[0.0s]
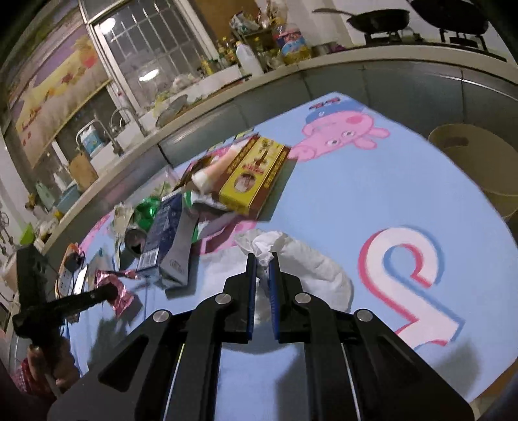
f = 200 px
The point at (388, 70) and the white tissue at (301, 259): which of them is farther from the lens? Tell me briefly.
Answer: the point at (388, 70)
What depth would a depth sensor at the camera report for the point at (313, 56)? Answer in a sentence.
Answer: The camera is 922 mm from the point at (313, 56).
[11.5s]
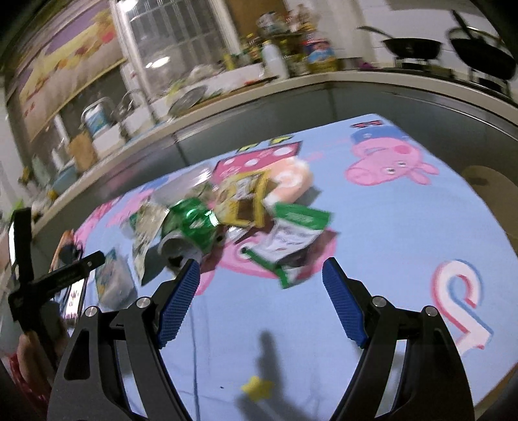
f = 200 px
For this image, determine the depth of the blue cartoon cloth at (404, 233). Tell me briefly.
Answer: About 186 mm.
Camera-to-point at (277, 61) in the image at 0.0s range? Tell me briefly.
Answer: Somewhere near 947 mm.
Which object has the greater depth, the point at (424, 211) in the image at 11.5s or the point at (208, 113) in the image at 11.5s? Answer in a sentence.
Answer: It would be the point at (208, 113) in the image at 11.5s.
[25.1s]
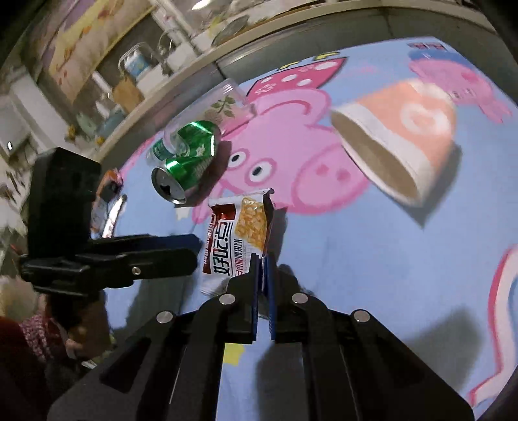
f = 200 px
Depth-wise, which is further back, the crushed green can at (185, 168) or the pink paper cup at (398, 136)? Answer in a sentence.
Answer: The crushed green can lies farther out.
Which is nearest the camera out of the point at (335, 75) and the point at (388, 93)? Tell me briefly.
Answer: Closer: the point at (388, 93)
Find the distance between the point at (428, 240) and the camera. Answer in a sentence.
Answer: Its depth is about 88 mm.
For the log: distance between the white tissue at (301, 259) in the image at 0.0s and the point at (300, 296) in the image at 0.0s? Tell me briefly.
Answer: approx 60 mm
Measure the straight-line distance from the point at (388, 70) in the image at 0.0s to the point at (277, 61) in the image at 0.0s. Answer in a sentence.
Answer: I get 770 mm.
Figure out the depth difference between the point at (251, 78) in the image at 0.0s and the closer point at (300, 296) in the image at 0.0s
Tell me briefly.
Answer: by 686 mm
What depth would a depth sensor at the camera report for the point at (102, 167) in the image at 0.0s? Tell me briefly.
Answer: 1085 mm from the camera.
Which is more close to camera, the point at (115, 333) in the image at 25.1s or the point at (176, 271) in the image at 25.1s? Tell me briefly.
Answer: Looks like the point at (176, 271) in the image at 25.1s.
